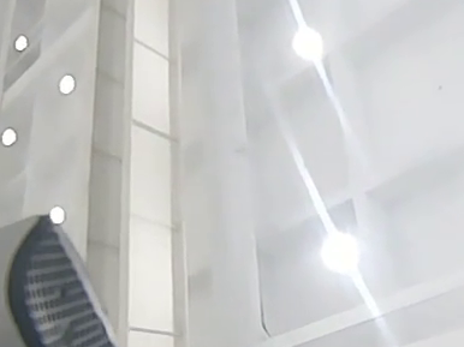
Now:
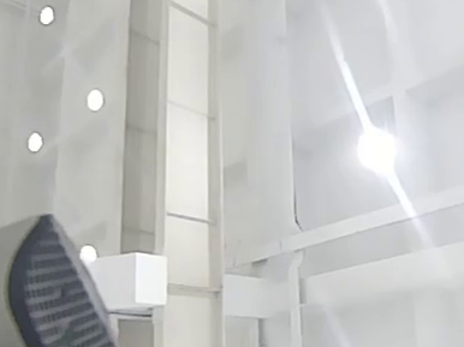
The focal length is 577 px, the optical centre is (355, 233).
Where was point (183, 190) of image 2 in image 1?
[147, 303]
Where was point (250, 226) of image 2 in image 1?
[217, 334]
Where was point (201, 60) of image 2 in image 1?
[164, 173]
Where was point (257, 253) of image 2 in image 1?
out of view
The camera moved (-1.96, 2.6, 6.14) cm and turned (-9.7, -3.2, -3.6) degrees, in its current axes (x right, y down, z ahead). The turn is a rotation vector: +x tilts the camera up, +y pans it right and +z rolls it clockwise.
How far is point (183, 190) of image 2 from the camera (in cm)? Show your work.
In image 1: (147, 303)
Lens distortion: small
Corrected for the turn = (147, 303) rotated by (9.7, 3.2, 3.6) degrees = (183, 193)
Disparity in y = 193 - 190 = 3 px, too small to triangulate
Depth: about 823.6 cm
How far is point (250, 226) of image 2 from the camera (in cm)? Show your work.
In image 1: (217, 334)
Lens distortion: small
Corrected for the turn = (217, 334) rotated by (9.7, 3.2, 3.6) degrees = (249, 227)
Disparity in x = 249 - 250 = -1 px, too small to triangulate
Depth: about 843.1 cm
